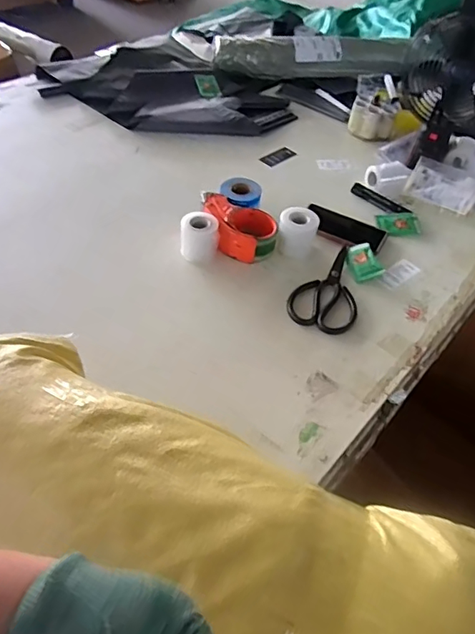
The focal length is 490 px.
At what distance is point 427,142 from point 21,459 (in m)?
1.030

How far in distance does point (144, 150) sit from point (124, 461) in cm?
84.3

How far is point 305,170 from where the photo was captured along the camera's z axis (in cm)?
109.0

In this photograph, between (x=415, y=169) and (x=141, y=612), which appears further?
(x=415, y=169)

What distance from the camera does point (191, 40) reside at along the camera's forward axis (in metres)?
1.574

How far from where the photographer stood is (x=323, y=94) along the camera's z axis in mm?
1359

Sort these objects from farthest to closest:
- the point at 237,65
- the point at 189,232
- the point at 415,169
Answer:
the point at 237,65, the point at 415,169, the point at 189,232

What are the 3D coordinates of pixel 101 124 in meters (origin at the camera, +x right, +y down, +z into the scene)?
(-0.319, -0.453, 1.148)

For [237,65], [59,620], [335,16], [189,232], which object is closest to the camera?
[59,620]

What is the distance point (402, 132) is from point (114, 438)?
1099mm

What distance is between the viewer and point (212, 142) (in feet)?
3.733

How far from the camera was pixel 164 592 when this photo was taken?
0.909ft

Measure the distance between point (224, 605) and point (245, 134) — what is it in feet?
3.361

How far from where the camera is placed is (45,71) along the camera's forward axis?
1269mm

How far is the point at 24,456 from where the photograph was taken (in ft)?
1.400

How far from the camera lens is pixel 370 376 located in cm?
71.5

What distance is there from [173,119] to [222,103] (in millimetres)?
149

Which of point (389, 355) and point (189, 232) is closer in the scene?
point (389, 355)

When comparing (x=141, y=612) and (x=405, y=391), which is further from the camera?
(x=405, y=391)

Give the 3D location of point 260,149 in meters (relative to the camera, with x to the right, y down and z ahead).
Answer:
(0.052, -0.391, 1.137)

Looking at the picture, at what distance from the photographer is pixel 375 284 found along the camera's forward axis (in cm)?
84.8

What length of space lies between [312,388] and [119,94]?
0.907 m

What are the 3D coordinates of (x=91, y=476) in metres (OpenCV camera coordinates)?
(-0.125, 0.138, 0.420)
